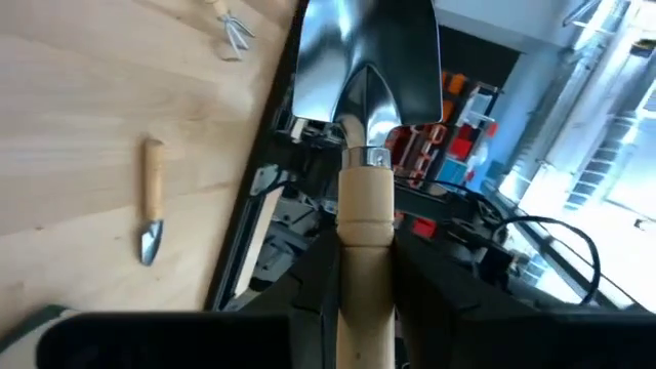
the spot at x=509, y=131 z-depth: 4.318 m
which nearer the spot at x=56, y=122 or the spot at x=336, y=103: the spot at x=336, y=103
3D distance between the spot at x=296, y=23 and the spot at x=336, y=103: 0.463 m
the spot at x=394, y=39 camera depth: 0.104 m
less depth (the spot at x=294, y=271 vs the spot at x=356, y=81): the spot at x=294, y=271
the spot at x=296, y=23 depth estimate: 0.507 m
